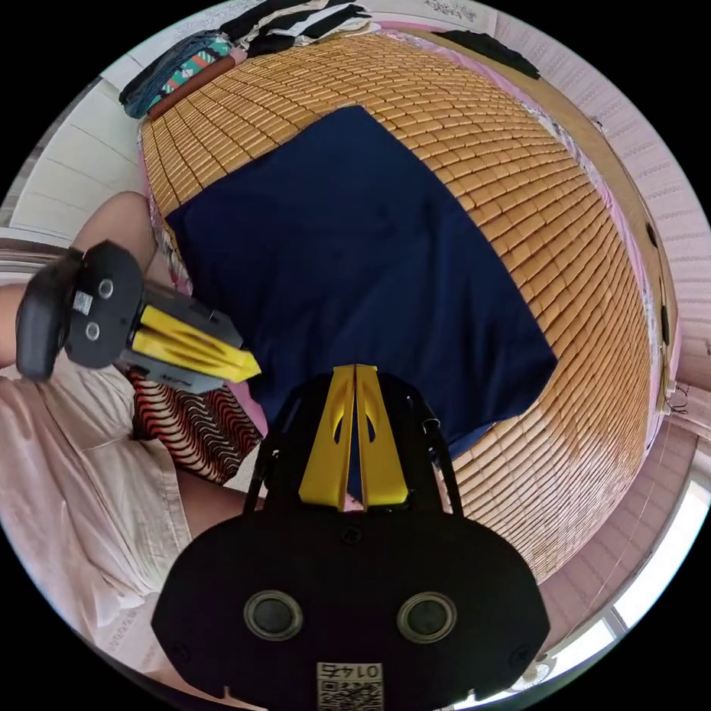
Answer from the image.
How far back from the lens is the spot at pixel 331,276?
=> Its depth is about 21.3 cm.
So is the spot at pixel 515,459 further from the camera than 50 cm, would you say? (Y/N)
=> N.
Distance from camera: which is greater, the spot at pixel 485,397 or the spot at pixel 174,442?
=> The spot at pixel 174,442 is the more distant one.
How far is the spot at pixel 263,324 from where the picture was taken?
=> About 21.6 cm.
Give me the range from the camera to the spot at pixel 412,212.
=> The camera is 20.8 cm from the spot at pixel 412,212.
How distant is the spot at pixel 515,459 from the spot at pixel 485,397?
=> My estimate is 13.8 cm.
